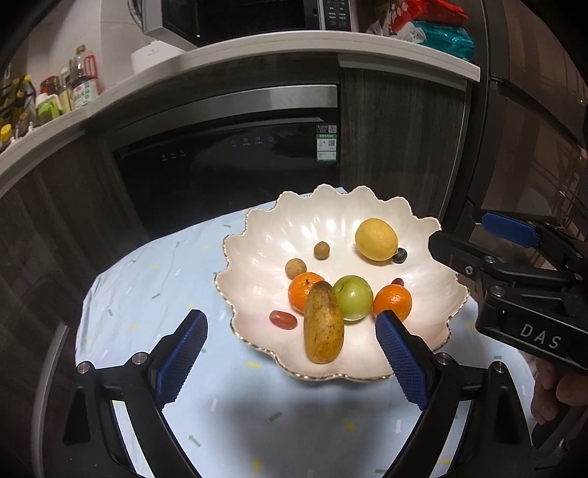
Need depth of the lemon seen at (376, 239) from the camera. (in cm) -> Somewhere near 27.2 centimeters.
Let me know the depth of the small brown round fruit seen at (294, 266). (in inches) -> 11.0 inches from the camera.
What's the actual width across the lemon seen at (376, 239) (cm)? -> Looks like 5.8 centimeters.
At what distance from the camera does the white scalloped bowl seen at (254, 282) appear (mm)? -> Around 264 millimeters.
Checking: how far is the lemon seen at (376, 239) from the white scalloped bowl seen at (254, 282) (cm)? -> They're about 16.1 centimeters apart.
